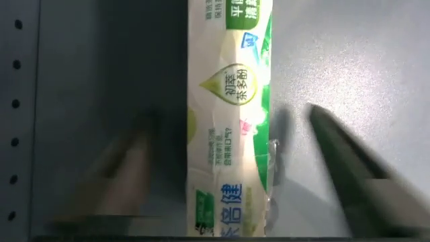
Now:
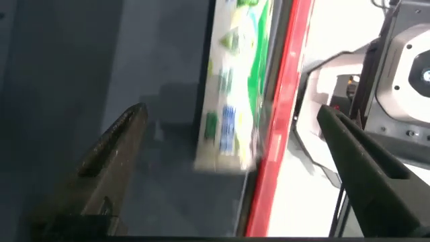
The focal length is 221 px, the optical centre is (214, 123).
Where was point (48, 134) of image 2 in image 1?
out of view
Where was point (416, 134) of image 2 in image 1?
out of view
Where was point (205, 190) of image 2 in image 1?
out of view
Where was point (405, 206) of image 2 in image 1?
on the gripper
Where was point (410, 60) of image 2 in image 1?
out of view
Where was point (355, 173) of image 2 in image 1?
on the gripper
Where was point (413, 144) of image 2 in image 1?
out of view
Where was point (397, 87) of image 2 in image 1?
out of view
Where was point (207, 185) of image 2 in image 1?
out of view
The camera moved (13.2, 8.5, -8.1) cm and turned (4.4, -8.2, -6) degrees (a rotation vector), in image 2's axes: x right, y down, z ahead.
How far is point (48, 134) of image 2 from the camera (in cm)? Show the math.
Same point in image 1: out of view, so can't triangulate
Estimated depth ≈ 21.6 cm
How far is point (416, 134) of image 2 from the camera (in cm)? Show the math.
Same point in image 1: out of view, so can't triangulate
Estimated depth ≈ 31.6 cm
